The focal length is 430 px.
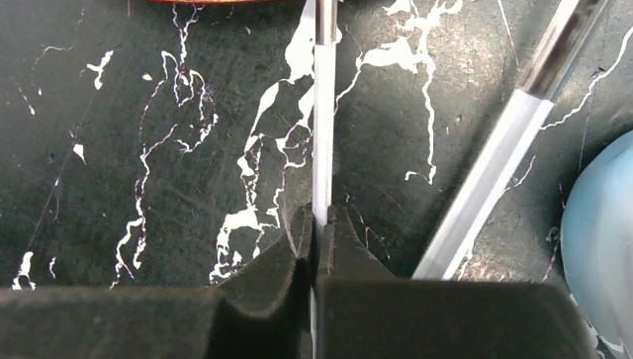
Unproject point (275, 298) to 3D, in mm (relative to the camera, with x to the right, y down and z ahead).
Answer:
(-7, 20, 73)

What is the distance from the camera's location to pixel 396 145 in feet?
0.507

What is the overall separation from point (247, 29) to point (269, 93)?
2.5 cm

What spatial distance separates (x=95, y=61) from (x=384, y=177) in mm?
121

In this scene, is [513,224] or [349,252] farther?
[513,224]

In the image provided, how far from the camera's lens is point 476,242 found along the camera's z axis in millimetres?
155

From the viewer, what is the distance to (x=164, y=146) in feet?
0.564

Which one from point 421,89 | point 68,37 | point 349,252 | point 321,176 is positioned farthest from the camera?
point 68,37

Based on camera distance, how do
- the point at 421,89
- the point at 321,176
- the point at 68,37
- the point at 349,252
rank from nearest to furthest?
the point at 349,252 → the point at 321,176 → the point at 421,89 → the point at 68,37

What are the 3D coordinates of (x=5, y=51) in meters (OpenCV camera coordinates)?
(-0.125, -0.052, 0.178)

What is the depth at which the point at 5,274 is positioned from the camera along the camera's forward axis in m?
0.197

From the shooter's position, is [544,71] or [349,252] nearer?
[349,252]

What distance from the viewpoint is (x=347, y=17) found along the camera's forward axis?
0.491 ft

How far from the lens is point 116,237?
183 millimetres

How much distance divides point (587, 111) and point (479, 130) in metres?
0.036

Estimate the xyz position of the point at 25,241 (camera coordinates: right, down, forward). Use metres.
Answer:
(-0.125, 0.027, 0.192)

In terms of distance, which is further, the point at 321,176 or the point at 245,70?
the point at 245,70

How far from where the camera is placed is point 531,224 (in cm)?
15.0

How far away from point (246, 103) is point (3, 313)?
13.4 centimetres

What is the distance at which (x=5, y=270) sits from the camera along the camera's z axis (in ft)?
0.645

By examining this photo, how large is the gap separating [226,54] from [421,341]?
0.148m

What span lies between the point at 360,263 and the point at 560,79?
98 mm

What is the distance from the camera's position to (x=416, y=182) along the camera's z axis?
0.510 feet
